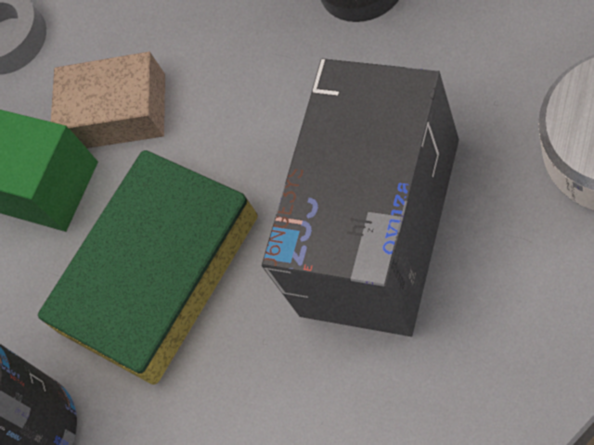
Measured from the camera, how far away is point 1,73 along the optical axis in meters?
0.785

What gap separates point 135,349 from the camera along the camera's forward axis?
650 millimetres

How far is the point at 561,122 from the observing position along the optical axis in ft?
2.078

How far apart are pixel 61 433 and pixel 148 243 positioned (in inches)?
4.46

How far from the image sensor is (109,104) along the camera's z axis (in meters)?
0.719

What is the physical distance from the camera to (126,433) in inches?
26.09

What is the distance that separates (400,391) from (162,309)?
0.444 ft

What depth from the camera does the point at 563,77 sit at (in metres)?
0.644

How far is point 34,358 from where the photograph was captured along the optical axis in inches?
27.39

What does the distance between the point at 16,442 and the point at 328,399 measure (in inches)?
6.38

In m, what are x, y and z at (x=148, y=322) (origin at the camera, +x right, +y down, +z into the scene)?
(-0.080, 0.054, 0.655)

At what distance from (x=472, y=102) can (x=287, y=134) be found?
110 mm

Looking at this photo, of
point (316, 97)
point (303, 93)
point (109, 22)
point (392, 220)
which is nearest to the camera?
point (392, 220)

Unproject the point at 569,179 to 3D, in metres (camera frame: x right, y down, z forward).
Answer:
(0.141, -0.022, 0.625)

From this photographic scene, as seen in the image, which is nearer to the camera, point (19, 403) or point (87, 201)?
point (19, 403)

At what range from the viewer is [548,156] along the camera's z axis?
2.072 ft

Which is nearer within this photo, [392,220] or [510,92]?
[392,220]
